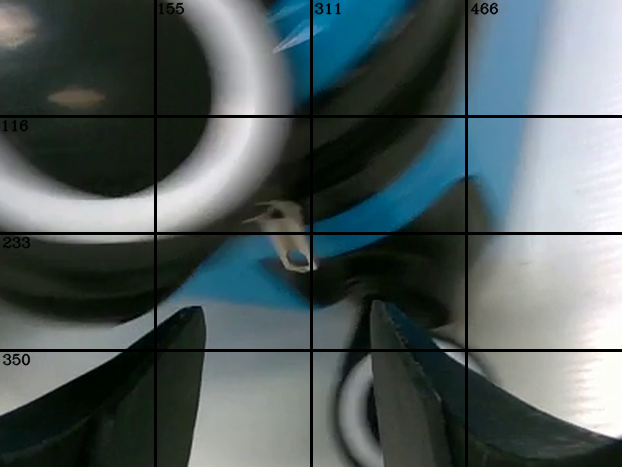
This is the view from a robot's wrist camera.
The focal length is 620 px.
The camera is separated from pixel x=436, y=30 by 141 millimeters.
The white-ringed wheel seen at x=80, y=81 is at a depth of 94 millimeters.
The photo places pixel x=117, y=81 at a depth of 95 millimeters.
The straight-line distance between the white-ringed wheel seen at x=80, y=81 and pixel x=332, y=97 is 60 millimeters.
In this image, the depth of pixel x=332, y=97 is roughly 138 millimeters.
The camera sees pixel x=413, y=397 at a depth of 92 millimeters.
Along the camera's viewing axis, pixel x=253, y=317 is 298 millimeters out.
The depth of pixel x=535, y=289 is 237 millimeters.
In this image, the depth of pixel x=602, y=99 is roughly 264 millimeters.
